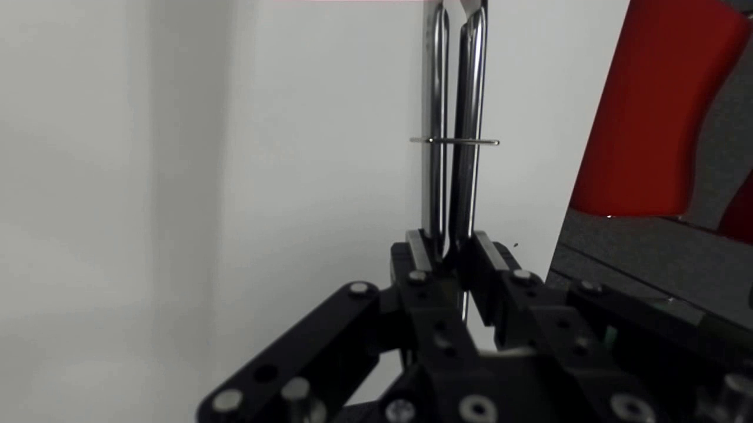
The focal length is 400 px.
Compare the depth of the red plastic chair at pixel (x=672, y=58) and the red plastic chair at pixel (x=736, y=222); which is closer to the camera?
red plastic chair at pixel (x=672, y=58)
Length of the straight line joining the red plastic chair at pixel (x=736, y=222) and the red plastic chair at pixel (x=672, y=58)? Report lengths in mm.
421
